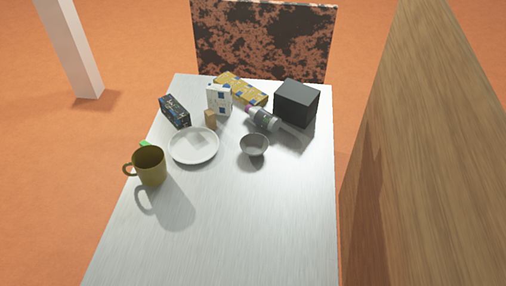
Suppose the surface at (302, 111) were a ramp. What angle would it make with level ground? 90°
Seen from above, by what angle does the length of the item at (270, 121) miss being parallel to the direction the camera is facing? 49°
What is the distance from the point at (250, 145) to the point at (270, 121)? 9.5 centimetres
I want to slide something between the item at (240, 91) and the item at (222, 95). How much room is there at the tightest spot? 4.7 centimetres
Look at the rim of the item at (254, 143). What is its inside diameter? 8.5 centimetres
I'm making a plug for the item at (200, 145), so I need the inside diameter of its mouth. 14.3 centimetres
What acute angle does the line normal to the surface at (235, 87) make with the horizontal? 90°
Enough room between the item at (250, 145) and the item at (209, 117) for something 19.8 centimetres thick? no
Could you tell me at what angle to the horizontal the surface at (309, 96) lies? 0°
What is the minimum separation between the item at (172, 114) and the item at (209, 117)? 4.2 centimetres
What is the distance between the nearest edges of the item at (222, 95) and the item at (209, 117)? 3.7 centimetres
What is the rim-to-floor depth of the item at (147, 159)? 7.8 centimetres
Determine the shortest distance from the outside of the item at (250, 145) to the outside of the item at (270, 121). 3.7 centimetres
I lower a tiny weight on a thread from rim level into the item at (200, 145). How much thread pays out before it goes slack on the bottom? 1.1 centimetres
